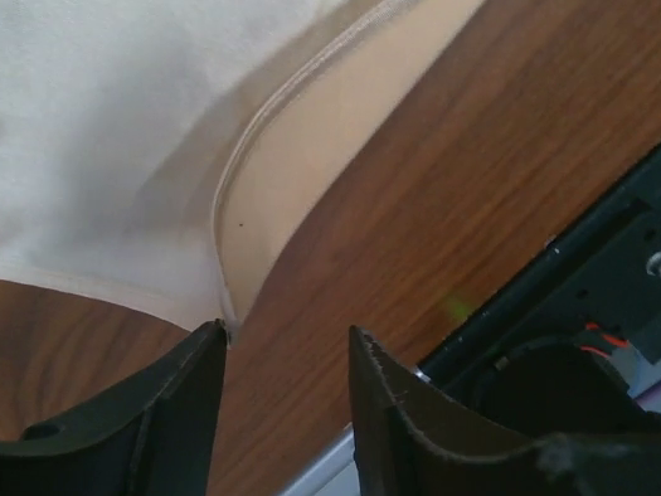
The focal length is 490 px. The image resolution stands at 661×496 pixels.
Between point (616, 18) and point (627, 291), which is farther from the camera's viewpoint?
point (627, 291)

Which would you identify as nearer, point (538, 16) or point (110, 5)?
point (110, 5)

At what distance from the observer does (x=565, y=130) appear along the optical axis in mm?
205

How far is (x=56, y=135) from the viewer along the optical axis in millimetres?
155

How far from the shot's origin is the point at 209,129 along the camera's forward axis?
168 millimetres

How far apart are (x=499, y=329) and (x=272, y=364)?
0.374ft

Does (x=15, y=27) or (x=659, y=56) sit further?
(x=659, y=56)

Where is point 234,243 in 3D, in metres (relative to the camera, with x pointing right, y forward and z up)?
(-0.037, 0.188, 0.002)

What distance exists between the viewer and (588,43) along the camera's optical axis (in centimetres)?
18.8

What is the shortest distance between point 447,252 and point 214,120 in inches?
4.58

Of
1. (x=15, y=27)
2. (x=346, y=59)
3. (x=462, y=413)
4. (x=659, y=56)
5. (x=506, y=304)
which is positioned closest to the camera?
(x=462, y=413)

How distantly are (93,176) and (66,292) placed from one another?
5.0 centimetres

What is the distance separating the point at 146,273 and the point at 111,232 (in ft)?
0.071

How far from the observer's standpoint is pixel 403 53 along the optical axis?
0.563ft

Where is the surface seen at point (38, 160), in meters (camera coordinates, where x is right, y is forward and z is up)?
(-0.096, 0.158, 0.029)

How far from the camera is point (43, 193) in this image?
16.3cm

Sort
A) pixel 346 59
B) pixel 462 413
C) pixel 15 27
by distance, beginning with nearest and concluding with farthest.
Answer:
pixel 462 413, pixel 15 27, pixel 346 59

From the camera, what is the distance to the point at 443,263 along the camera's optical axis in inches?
8.82

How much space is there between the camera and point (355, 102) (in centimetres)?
17.5

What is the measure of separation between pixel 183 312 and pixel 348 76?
0.374ft

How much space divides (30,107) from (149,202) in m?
0.047

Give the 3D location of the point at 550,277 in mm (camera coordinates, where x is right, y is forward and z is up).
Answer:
(108, 243, -14)

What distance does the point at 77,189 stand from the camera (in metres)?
0.166
